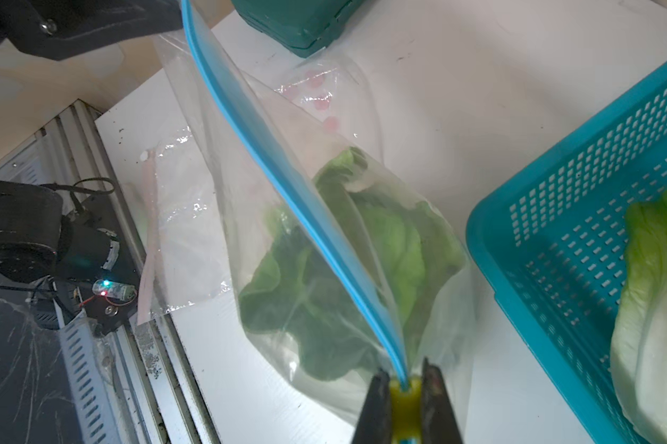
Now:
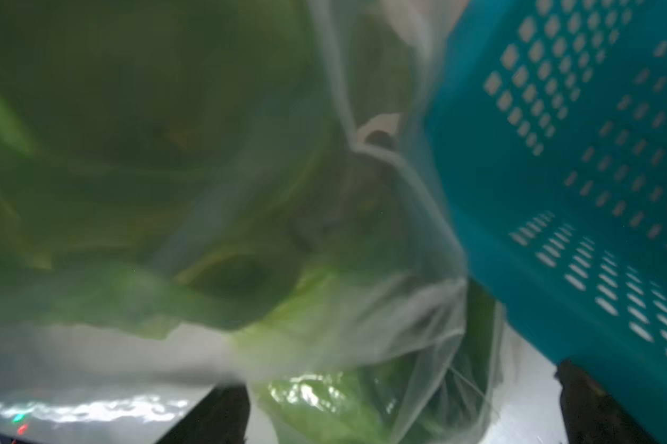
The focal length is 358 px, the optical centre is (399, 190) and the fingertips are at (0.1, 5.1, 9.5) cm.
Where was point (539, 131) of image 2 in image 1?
[521, 235]
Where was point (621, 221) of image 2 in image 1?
[541, 286]
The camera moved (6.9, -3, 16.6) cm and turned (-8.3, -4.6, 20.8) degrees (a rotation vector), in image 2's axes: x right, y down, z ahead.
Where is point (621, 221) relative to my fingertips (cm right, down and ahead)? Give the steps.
Match in image 1: (541, 286)
Lens distortion: small, but non-square pixels can throw off triangulation
Depth by eye ~ 18.2 cm
Right of the camera = (x - centre x) * depth / focal length = (621 - 399) * 18.2 / 358 = 11.3 cm
Down from the camera = (y - centre y) * depth / focal length = (221 - 190) * 18.2 / 358 = 1.6 cm
From the fingertips = (right, down, depth) - fingertips = (11.3, 1.6, 18.2) - (0.1, 5.1, 9.5) = (11.2, -3.5, 8.7) cm
Between the fingers? no
